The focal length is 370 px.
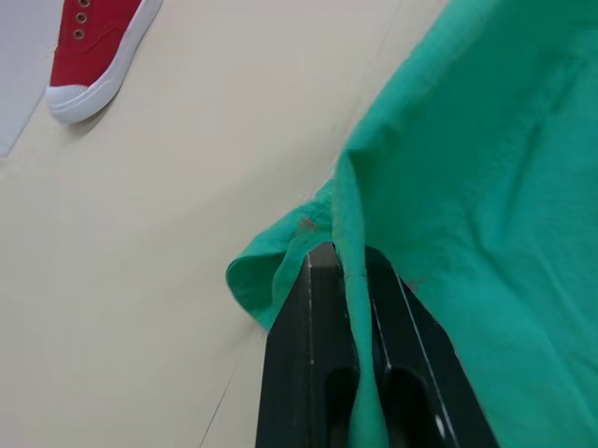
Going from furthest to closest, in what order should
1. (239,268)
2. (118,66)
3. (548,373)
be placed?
(118,66)
(239,268)
(548,373)

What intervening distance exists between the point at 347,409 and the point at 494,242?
69 millimetres

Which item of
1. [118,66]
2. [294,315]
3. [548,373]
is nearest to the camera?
[294,315]

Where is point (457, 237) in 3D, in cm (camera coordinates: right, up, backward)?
(4.6, -0.4, -10.6)

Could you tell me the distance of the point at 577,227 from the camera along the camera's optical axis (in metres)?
0.096

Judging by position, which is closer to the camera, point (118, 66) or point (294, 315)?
point (294, 315)

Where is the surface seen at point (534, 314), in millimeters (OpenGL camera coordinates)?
(61, -24, -95)

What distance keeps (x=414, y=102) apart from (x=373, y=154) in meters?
0.015

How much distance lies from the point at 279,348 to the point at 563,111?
0.350ft

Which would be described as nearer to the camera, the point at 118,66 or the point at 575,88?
the point at 575,88

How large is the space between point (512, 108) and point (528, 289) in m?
0.050

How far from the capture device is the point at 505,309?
3.81 inches

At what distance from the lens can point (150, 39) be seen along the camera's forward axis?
0.996 ft

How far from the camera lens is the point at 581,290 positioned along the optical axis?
0.303ft

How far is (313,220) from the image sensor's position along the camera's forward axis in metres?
0.112

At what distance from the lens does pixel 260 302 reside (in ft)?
0.456

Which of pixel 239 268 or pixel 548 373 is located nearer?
pixel 548 373

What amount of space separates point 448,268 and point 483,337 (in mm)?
20

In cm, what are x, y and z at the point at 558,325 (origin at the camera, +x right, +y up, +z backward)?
(6.6, -2.6, -9.2)

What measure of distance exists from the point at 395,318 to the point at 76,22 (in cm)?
30.9

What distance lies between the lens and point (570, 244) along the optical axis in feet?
0.314

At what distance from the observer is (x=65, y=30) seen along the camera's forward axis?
0.262 meters

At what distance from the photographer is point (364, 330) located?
62 millimetres
